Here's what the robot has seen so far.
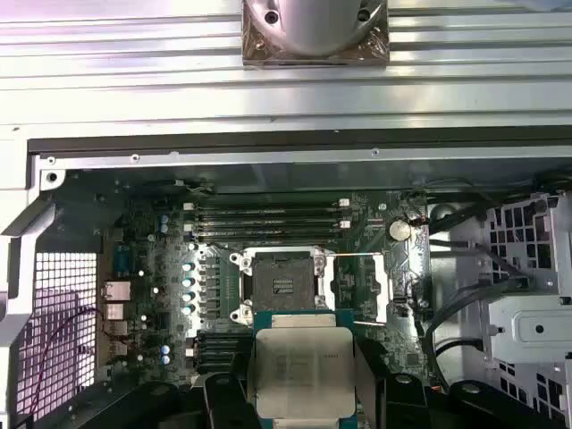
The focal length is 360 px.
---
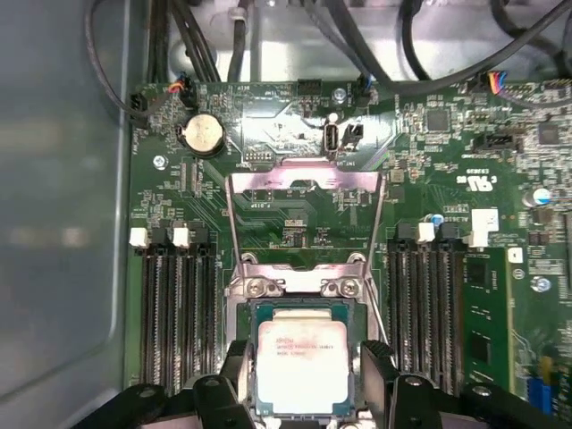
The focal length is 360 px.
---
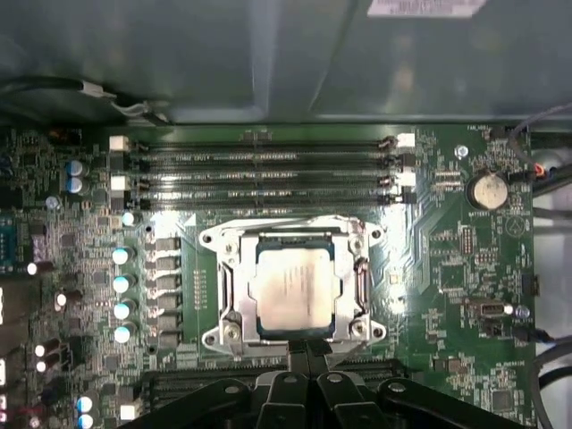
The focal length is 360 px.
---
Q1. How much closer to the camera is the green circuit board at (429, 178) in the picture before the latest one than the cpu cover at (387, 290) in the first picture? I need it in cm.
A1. 15.6 centimeters

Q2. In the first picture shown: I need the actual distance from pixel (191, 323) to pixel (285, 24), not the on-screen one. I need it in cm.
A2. 30.8 centimeters

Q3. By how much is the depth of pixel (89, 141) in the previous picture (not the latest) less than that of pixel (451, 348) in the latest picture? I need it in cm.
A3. 5.0 centimeters

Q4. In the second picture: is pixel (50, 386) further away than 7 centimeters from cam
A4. yep

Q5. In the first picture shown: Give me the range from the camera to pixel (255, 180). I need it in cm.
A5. 31.7 centimeters

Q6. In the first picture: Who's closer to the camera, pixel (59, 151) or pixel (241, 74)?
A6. pixel (59, 151)

